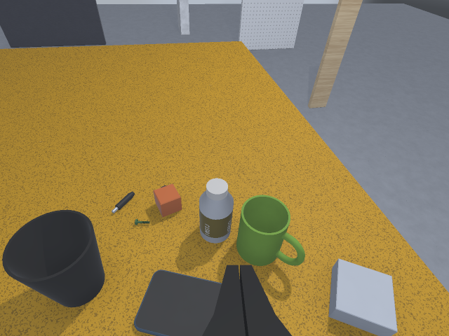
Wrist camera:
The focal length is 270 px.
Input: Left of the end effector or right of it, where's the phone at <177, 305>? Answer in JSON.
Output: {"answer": "left"}
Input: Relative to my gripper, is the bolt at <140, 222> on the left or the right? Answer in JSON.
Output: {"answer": "left"}
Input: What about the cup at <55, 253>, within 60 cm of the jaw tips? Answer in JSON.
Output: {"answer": true}
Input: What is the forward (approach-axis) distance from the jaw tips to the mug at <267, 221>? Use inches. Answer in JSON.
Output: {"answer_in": 11}
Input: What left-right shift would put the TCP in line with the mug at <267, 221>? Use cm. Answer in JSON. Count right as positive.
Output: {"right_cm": 6}
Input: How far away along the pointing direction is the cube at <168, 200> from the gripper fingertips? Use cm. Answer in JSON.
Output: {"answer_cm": 30}
